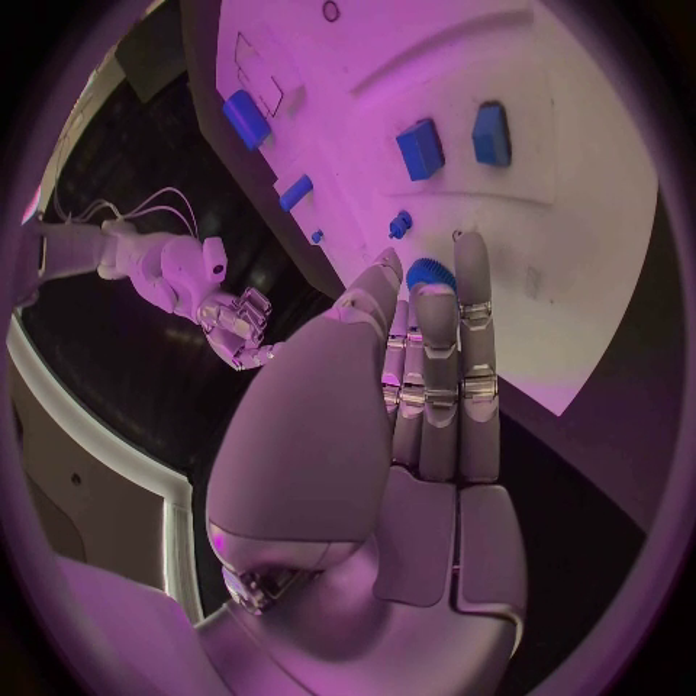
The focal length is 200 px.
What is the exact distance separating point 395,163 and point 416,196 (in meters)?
0.025

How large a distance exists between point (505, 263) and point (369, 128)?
11.1cm

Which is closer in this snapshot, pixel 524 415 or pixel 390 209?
pixel 390 209

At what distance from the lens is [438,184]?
3.66 inches

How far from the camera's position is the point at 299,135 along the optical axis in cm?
14.9

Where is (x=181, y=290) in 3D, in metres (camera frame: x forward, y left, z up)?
(0.246, 0.277, 0.076)

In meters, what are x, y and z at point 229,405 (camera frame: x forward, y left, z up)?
(1.290, 0.911, -0.343)

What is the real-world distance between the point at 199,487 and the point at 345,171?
6.103 feet

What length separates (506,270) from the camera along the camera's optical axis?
0.098m

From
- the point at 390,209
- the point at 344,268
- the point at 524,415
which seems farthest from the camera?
the point at 344,268

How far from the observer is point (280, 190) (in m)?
0.247

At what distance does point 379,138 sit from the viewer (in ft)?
0.320

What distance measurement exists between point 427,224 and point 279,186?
0.760 ft

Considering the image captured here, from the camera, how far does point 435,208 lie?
113 mm

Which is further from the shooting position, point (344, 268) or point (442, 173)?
point (344, 268)

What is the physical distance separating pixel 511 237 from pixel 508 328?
0.068 metres

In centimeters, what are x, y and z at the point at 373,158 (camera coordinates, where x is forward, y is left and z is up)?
(11.4, -1.6, 10.8)

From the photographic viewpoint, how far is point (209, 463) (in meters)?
1.142

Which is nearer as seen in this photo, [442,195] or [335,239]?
[442,195]

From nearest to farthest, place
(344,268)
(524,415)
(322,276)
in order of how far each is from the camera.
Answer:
(524,415)
(344,268)
(322,276)

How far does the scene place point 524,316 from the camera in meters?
0.106

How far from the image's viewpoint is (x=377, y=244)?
19.9 centimetres
